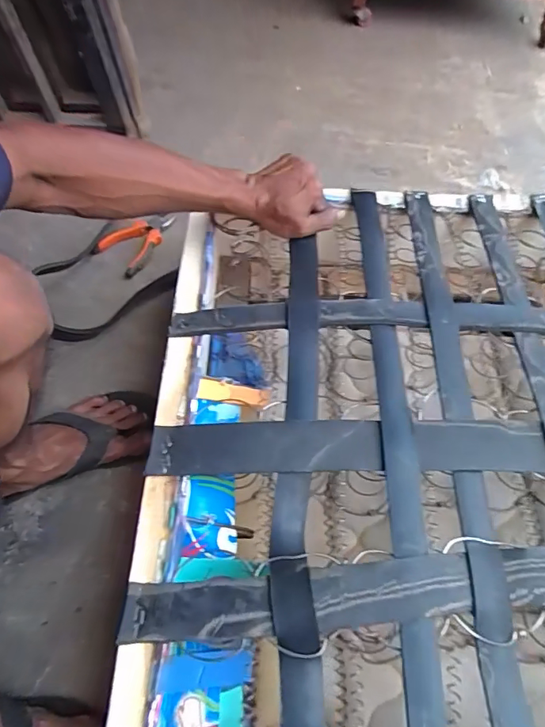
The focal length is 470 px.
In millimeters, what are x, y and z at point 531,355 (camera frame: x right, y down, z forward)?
(281, -9, 512)

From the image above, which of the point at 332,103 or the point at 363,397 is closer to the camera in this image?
the point at 363,397

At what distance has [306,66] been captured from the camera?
1.118 metres

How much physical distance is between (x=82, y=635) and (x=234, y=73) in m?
1.181

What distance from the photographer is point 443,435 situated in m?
0.466

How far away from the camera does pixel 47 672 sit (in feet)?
1.833

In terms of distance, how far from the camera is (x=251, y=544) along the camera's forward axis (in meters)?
0.520

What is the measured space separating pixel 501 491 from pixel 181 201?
500 mm

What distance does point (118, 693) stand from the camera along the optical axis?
0.382m

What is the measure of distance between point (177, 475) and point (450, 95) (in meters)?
1.101

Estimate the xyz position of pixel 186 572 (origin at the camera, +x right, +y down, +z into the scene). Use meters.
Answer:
(-0.080, 0.195, 0.443)

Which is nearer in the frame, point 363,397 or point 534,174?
point 363,397

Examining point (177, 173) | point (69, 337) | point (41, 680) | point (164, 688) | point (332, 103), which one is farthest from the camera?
point (332, 103)

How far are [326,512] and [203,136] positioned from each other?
86.4 centimetres

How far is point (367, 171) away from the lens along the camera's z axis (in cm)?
100.7

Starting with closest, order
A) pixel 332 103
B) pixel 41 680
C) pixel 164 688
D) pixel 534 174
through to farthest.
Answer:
pixel 164 688
pixel 41 680
pixel 534 174
pixel 332 103

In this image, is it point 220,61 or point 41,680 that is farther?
point 220,61

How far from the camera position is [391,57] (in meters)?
1.164

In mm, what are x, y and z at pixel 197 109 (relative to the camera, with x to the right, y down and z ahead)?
(-174, -590, 1100)

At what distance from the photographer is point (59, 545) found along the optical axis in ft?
2.053

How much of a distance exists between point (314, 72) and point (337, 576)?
1110 millimetres

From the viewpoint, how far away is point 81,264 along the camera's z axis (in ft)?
2.786

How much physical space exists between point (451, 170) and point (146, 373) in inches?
29.48
